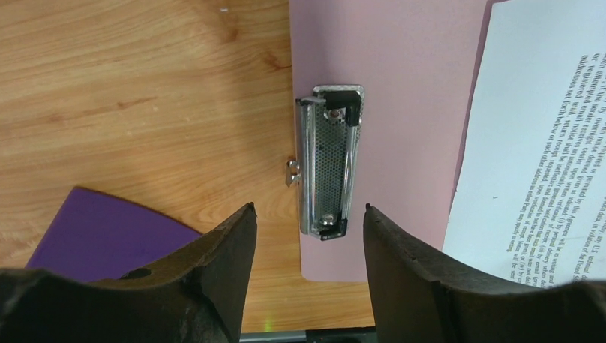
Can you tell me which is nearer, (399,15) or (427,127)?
(399,15)

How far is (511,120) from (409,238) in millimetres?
88

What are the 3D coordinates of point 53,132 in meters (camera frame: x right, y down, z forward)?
(-0.127, -0.020, 0.167)

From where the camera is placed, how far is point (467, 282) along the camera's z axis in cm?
6.6

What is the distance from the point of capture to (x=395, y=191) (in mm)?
179

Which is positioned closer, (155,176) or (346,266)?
(155,176)

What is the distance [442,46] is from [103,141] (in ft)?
0.55

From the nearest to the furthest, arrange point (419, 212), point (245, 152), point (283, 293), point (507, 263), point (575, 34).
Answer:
point (575, 34) → point (245, 152) → point (419, 212) → point (507, 263) → point (283, 293)

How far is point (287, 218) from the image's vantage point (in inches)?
7.95

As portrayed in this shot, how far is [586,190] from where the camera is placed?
17.2 cm

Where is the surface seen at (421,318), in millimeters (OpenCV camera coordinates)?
(26, 33, 71)

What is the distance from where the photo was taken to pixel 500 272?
0.742 feet

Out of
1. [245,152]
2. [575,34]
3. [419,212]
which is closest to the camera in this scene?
[575,34]

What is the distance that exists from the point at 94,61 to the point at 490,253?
248 millimetres

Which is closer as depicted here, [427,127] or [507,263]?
[427,127]

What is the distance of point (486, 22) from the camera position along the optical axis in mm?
120

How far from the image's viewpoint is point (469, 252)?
0.21 m

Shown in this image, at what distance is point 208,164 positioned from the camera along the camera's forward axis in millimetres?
176

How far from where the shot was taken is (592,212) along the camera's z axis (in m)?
0.18

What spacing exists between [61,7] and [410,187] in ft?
0.58

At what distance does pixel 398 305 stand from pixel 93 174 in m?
0.18

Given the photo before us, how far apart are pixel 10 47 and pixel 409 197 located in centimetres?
19.9

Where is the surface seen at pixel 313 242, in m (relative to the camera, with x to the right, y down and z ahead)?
(0.007, 0.047, 0.214)
